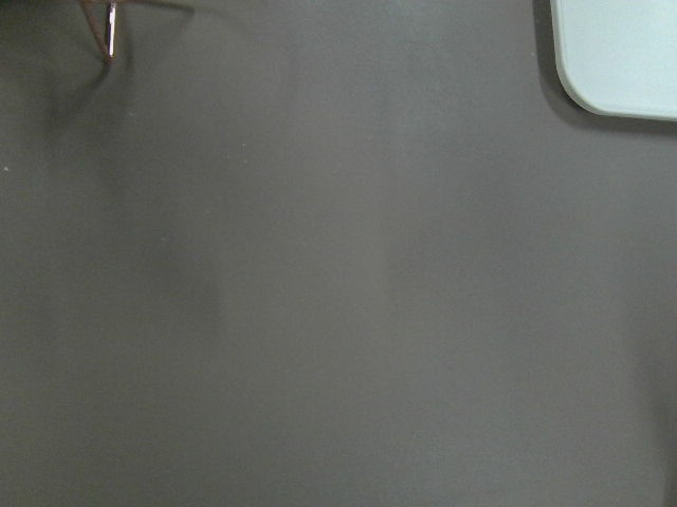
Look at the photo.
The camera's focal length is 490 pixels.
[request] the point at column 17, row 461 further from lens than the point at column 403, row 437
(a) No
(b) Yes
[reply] a
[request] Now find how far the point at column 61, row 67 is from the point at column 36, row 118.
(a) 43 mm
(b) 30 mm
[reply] b
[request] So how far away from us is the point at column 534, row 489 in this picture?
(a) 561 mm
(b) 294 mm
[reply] b
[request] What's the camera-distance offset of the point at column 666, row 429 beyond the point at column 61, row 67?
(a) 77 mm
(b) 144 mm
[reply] a
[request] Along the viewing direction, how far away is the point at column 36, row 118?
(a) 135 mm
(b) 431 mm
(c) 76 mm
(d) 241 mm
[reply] d
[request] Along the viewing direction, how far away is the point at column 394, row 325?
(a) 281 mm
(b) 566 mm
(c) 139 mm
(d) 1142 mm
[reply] a
